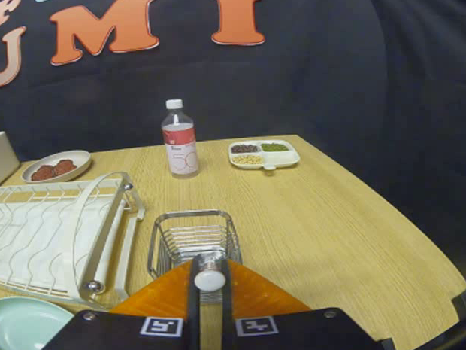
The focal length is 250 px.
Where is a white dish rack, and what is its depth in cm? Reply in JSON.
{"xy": [24, 236], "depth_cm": 35.0}
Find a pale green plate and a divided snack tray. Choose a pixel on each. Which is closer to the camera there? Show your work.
Pale green plate: at (27, 333), depth ≈ 17.7 cm
Divided snack tray: at (274, 159), depth ≈ 52.7 cm
Depths: 17.7 < 52.7
Closer to the camera: pale green plate
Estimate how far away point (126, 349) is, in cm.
5.8
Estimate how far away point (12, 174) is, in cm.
59.6
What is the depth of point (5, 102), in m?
0.63
